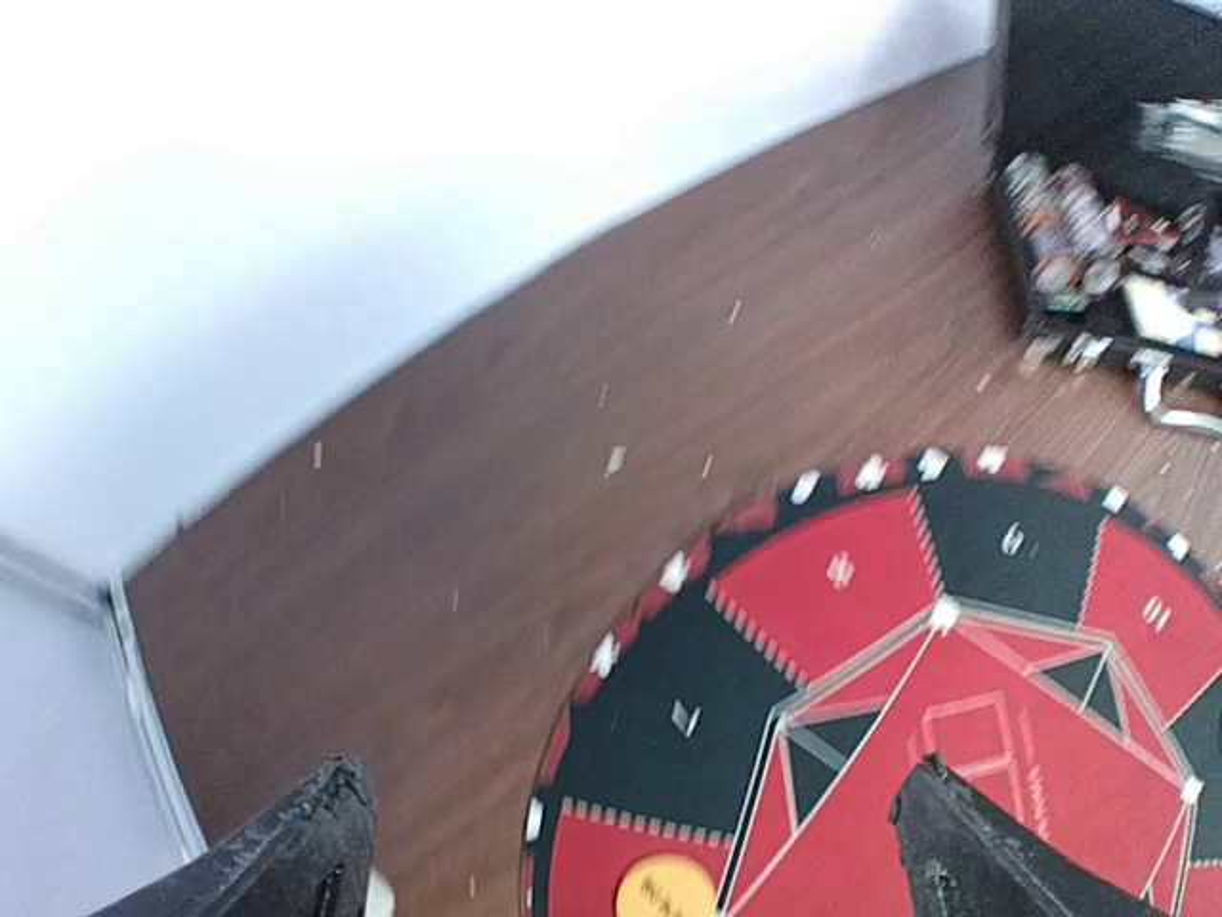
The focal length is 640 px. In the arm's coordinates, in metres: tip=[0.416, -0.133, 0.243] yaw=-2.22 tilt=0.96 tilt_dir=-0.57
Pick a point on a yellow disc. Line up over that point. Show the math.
Yellow disc: pixel (663, 887)
Spot straight below the gripper: (694, 808)
Error right in the picture ≈ -0.016 m
Error up in the picture ≈ -0.041 m
Picture right, in the arm's axes = (cos(yaw), sin(yaw)) = (cos(-2.22), sin(-2.22)) = (-0.605, -0.797)
Picture up, in the arm's axes = (-sin(yaw), cos(yaw)) = (0.797, -0.605)
Move = error right · picture right + error up · picture up = -0.016 · (-0.605, -0.797) + (-0.041) · (0.797, -0.605) = (-0.023, 0.038) m
Target = tip + move = (0.416, -0.133) + (-0.023, 0.038) = (0.393, -0.095) m
Length of the move = √((-0.023)² + 0.038²) = 0.044 m
Already lined up (within 0.02 m)? 0.044 ≥ 0.02, so no
